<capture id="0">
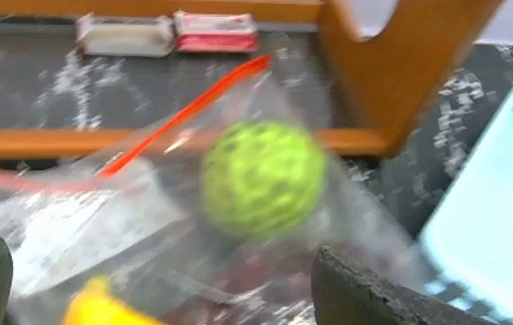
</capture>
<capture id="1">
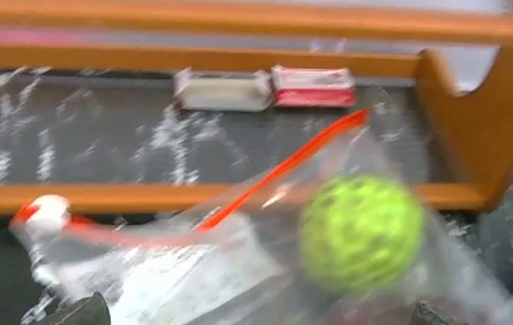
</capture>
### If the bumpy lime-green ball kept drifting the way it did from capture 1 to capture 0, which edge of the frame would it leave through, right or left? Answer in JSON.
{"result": "left"}

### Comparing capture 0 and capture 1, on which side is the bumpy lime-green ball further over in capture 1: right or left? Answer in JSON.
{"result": "right"}

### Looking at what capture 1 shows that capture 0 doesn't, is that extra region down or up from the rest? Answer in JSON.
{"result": "up"}

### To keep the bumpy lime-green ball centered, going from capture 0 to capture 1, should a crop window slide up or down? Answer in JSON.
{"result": "down"}

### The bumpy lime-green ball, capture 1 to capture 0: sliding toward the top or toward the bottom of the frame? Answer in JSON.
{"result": "toward the top"}

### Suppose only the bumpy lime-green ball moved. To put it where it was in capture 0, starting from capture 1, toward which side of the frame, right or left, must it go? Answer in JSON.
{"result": "left"}

